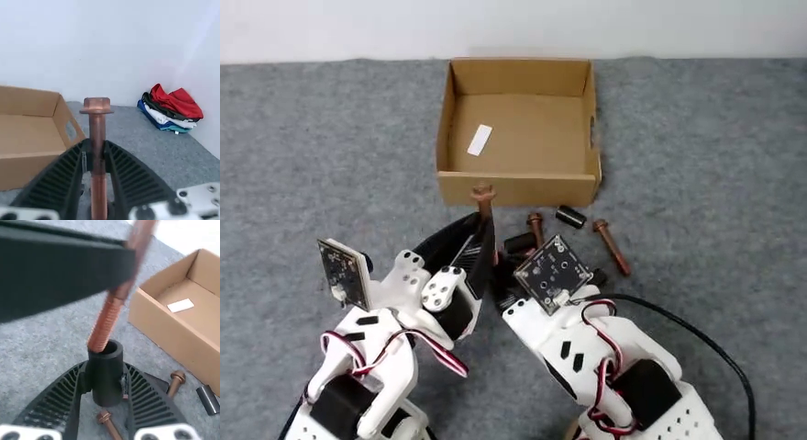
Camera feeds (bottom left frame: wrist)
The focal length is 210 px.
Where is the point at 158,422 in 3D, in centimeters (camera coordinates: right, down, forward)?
(1.9, 3.7, 8.1)

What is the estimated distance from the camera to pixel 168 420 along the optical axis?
8.2cm

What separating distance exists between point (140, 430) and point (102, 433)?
179 mm

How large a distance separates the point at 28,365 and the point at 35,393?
0.129 ft

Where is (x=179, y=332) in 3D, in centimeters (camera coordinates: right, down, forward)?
(9.1, 0.4, 26.7)

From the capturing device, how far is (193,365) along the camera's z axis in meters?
0.281

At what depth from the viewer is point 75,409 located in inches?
3.85

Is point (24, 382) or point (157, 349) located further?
point (157, 349)

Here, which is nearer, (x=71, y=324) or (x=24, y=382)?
(x=24, y=382)

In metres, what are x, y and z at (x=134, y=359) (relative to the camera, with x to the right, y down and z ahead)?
(0.035, 0.042, 0.295)

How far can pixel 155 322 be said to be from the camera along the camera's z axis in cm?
28.9

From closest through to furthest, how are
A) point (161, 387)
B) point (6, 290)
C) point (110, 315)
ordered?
point (6, 290)
point (110, 315)
point (161, 387)

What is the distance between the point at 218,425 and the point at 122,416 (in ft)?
0.397

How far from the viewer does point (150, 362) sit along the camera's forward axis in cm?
29.4

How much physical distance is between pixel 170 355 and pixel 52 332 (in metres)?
0.177

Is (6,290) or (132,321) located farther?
(132,321)

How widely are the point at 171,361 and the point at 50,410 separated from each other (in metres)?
0.241

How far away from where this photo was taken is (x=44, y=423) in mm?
81

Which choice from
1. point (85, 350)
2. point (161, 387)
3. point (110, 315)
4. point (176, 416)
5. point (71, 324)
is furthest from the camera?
point (71, 324)

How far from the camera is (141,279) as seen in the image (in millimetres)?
403

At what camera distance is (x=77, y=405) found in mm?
102

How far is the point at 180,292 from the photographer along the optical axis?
1.276 feet

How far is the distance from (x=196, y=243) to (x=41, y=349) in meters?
0.390
